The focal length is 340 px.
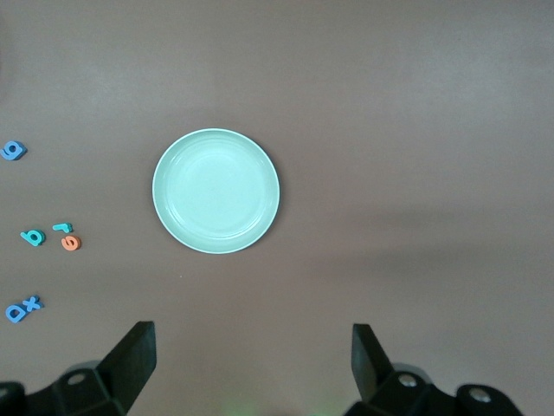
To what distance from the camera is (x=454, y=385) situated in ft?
2.061

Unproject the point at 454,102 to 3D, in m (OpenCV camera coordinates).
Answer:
(0.277, -0.169, 0.527)

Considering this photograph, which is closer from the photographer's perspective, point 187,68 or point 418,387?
point 418,387

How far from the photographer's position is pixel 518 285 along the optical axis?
1.936 ft

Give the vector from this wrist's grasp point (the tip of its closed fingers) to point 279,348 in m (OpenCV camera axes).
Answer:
(0.011, 0.195, 0.448)

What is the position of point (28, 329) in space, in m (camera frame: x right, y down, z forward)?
(-0.451, 0.217, 0.598)

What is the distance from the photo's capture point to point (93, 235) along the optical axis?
0.564 metres

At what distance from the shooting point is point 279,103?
0.523m

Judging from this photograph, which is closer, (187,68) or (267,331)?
(187,68)

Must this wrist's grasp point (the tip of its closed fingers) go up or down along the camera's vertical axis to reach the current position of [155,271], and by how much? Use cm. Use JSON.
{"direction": "down", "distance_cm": 4.8}

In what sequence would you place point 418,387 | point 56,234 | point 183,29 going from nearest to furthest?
point 418,387 < point 183,29 < point 56,234

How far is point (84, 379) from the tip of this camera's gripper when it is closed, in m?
0.078

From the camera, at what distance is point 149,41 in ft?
1.647

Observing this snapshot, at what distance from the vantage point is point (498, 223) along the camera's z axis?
567 millimetres

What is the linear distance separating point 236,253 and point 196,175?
0.482 ft

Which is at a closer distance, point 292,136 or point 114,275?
point 292,136

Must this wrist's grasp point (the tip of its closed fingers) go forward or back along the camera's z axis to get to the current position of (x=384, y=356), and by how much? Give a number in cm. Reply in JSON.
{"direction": "back", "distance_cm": 4.5}

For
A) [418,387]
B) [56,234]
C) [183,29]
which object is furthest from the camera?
[56,234]

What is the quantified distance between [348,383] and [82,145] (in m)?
0.627

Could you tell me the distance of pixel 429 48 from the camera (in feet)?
1.673

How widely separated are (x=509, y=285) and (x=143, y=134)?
2.223 ft

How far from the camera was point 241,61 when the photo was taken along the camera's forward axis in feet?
1.672

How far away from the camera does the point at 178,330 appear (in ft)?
1.978

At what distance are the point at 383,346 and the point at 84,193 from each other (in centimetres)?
58.5

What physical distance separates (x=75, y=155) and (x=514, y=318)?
81.0 centimetres

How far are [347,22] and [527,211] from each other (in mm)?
434

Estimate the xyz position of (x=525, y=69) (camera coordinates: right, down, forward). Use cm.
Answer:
(38.4, -21.8, 51.8)
